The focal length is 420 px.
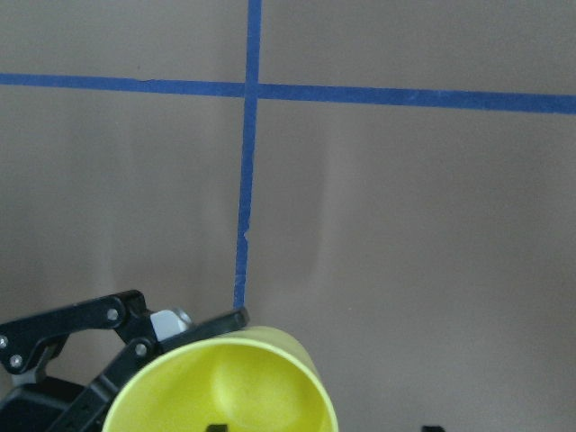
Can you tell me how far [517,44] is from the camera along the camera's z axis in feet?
0.753

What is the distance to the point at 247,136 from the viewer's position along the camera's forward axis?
299mm

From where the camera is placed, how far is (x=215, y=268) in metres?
0.327

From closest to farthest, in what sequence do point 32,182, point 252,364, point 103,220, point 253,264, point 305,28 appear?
point 252,364 → point 305,28 → point 253,264 → point 103,220 → point 32,182

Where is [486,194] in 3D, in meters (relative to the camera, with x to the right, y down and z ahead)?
(0.118, -0.012, 0.247)

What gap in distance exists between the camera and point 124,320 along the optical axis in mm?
185

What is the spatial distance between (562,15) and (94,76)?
32.8cm

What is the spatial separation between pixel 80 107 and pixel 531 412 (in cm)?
40.3

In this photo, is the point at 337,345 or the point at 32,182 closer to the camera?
the point at 337,345

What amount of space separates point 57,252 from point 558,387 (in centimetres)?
41.2

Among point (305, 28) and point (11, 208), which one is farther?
point (11, 208)

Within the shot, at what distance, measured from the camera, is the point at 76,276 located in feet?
1.267

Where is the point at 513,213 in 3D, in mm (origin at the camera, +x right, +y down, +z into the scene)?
(132, 0, 244)

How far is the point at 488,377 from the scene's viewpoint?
0.263 metres

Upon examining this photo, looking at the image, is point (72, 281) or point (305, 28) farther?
point (72, 281)

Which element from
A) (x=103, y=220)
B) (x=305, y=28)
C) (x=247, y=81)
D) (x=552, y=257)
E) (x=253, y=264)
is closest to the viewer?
(x=552, y=257)

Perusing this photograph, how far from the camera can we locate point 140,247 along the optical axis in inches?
13.84

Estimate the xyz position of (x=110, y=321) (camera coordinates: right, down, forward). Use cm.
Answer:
(-7.9, 4.8, 18.4)

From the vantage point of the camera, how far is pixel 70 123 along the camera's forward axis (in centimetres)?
35.9

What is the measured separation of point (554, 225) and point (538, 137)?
51mm

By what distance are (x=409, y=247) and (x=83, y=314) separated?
191mm

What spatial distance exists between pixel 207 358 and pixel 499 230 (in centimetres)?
18.2

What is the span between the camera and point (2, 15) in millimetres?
370
